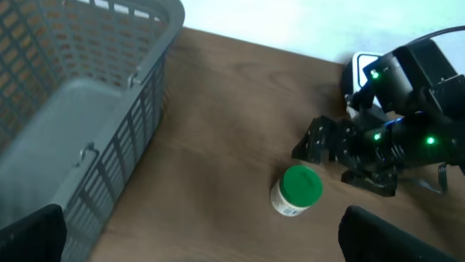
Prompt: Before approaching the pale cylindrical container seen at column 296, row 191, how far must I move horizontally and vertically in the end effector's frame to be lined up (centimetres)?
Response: Right by 15.6 centimetres / down by 23.9 centimetres

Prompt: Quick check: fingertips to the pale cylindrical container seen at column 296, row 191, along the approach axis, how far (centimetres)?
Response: 29.8 centimetres

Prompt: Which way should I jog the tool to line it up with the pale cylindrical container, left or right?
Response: Right

